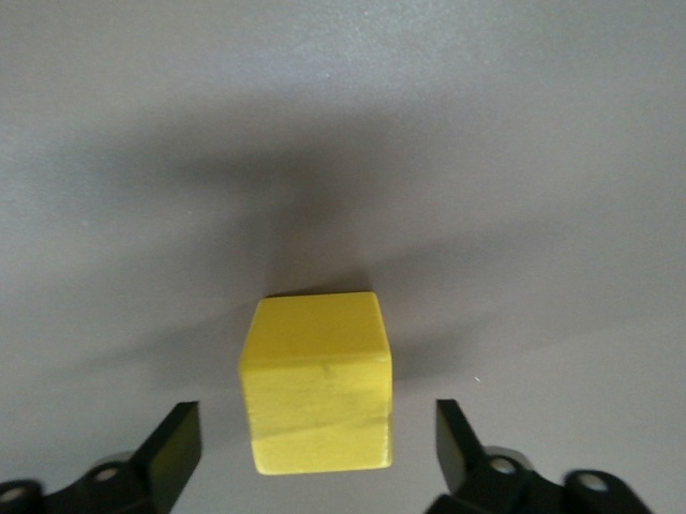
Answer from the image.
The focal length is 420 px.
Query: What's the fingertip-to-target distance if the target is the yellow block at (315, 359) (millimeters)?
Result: About 42 millimeters.
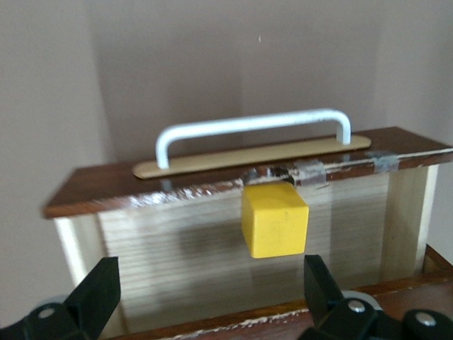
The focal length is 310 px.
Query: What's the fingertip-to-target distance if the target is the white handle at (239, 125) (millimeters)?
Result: About 119 millimeters.
